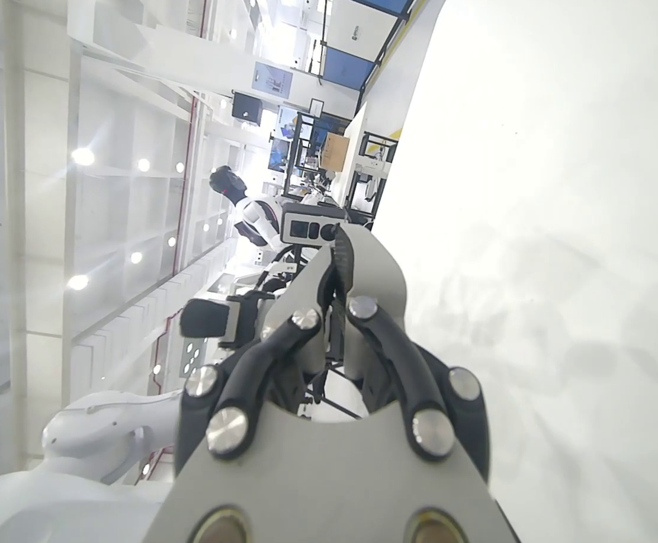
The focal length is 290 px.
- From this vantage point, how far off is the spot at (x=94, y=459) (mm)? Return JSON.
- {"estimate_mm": 446}
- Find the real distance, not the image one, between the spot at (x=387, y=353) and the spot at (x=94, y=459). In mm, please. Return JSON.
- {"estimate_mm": 590}
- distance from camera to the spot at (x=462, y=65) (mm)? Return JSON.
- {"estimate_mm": 350}
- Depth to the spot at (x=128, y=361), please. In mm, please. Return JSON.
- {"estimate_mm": 4867}
